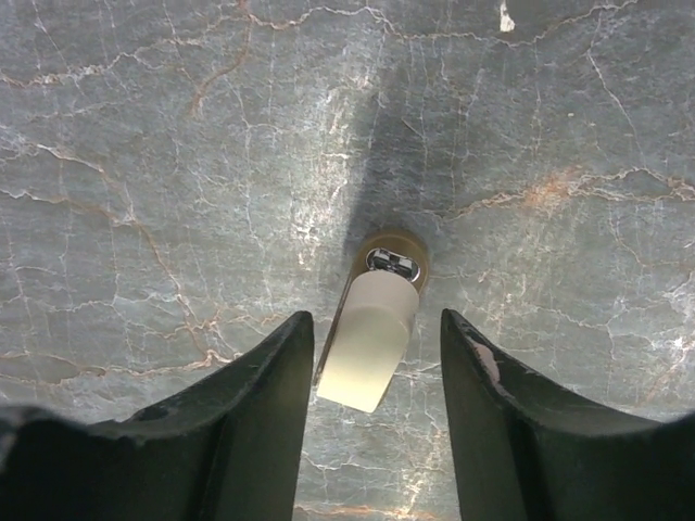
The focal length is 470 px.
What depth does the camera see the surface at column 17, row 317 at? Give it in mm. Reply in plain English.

The surface at column 17, row 317 sits about 216mm away.

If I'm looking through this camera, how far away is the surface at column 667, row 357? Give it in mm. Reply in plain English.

Its depth is about 173mm.

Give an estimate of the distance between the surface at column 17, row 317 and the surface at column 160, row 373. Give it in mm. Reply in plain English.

Around 67mm, point to point.

